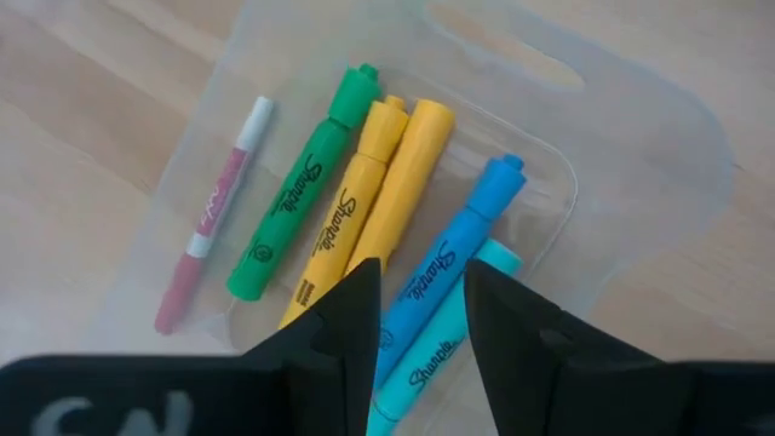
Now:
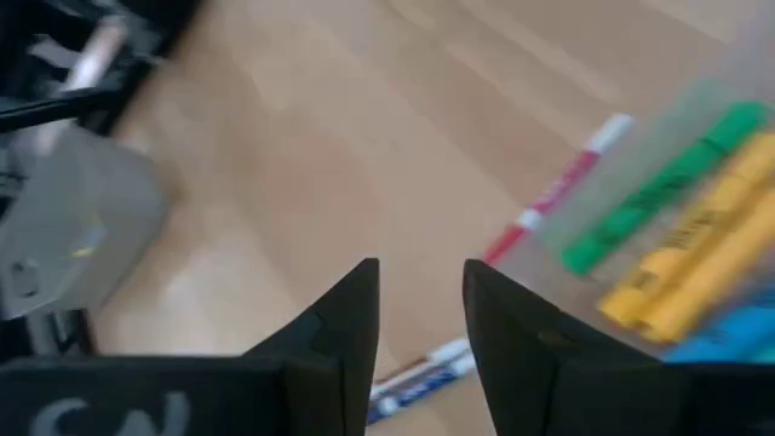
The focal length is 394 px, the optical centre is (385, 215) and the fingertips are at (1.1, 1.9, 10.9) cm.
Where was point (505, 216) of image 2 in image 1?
[174, 246]
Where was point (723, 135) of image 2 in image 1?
[340, 108]
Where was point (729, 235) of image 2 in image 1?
[367, 222]
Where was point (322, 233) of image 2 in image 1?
out of view
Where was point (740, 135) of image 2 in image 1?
[355, 106]
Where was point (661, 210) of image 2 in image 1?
[307, 208]
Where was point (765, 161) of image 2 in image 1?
[379, 134]
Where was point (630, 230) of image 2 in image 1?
[283, 239]
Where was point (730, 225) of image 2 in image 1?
[367, 211]
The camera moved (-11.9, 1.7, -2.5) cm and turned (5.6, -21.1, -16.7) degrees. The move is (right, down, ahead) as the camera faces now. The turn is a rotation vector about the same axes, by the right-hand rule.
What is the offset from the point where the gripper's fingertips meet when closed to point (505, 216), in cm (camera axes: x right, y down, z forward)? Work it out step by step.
Match in image 1: (174, 246)
Lens distortion: small
With the camera's turn undone = (174, 246) rotated by (-5.6, 21.1, 16.7) degrees = (329, 243)
Disparity in x = 329 - 505 = -176 px
Pixels from centre = 329 - 385 = -56 px
Depth = (focal length * move right - pixels from centre * move ahead) / disparity = (394 * (-11.9) - (-56) * (-2.5)) / (-176) = (-4688.6 - 140) / (-176) = -4828.6 / (-176) = 27.4 cm
Right of the camera = (x - centre x) * depth / focal length = (505 - 385) * 27.4 / 394 = 8.3 cm
Down from the camera = (y - centre y) * depth / focal length = (216 - 215) * 27.4 / 394 = 0.1 cm
Offset = (right, down, depth) - fingertips = (8.3, 0.1, 27.4) - (1.1, 1.9, 10.9) = (7.2, -1.8, 16.5) cm
Between the fingers? no
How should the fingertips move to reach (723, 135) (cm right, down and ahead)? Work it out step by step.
Match in image 1: (340, 108)
Lens distortion: small
With the camera's turn undone = (340, 108) rotated by (-5.6, 21.1, 16.7) degrees = (513, 158)
Disparity in x = 513 - 723 = -210 px
Pixels from centre = 513 - 385 = 128 px
Depth = (focal length * move right - pixels from centre * move ahead) / disparity = (394 * (-11.9) - 128 * (-2.5)) / (-210) = (-4688.6 - (-320)) / (-210) = -4368.6 / (-210) = 20.8 cm
Right of the camera: about 18.1 cm
Down from the camera: about -4.3 cm
Offset = (right, down, depth) - fingertips = (18.1, -4.3, 20.8) - (1.1, 1.9, 10.9) = (17.0, -6.2, 9.9) cm
Between the fingers? no
